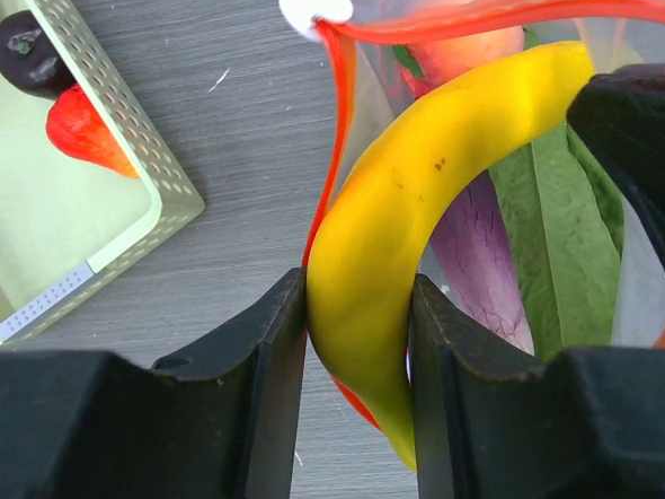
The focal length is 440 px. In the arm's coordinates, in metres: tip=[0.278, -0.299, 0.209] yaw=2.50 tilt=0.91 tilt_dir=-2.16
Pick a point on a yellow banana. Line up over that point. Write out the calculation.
Yellow banana: at (383, 218)
Where the gripper would land: (354, 281)
Offset right in the picture ≈ 0.010 m
Offset up in the picture ≈ 0.020 m
Picture right, in the arm's axes = (cos(yaw), sin(yaw)) = (cos(2.50), sin(2.50)) = (-0.801, 0.598)
Picture up, in the arm's axes = (-sin(yaw), cos(yaw)) = (-0.598, -0.801)
Move = offset right × picture right + offset up × picture up = 0.010 × (-0.801, 0.598) + 0.020 × (-0.598, -0.801) = (-0.020, -0.010) m
New position = tip + move = (0.278, -0.299) + (-0.020, -0.010) = (0.258, -0.309) m
Length of the move = √((-0.020)² + (-0.010)²) = 0.022 m
Lined up before moving (within 0.02 m)? 0.022 ≥ 0.02, so no
